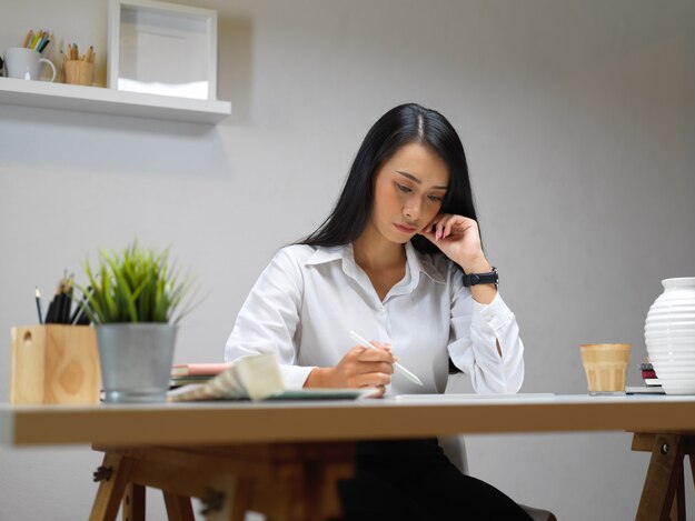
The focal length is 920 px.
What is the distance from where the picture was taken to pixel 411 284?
2.19m

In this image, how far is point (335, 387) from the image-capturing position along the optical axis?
5.03ft

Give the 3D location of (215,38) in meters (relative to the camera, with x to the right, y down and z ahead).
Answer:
(-0.44, -0.74, 3.08)

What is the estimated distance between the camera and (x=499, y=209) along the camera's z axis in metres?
3.63

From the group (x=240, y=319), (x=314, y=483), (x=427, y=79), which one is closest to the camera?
(x=314, y=483)

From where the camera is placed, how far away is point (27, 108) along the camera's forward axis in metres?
2.89

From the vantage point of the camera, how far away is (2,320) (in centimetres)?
282

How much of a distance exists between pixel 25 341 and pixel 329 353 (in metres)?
0.98

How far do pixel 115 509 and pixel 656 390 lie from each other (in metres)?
1.03

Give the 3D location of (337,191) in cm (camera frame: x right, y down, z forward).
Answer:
(-4, -25, 335)

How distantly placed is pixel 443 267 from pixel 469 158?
1.37m

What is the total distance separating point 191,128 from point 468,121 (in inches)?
44.2

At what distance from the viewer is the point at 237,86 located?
3199 millimetres

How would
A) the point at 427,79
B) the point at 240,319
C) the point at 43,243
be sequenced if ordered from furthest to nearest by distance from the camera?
the point at 427,79, the point at 43,243, the point at 240,319

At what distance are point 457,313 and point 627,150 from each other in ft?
6.71

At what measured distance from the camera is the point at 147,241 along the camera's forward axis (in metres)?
3.03

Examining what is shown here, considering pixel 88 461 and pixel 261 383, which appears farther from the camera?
pixel 88 461

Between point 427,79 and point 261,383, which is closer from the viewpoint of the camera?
point 261,383

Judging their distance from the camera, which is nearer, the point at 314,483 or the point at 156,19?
the point at 314,483

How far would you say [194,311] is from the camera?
309cm

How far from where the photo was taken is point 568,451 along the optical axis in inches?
144

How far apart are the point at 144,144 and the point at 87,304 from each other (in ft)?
6.44

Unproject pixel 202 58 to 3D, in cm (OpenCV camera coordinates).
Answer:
(-48, -68, 308)
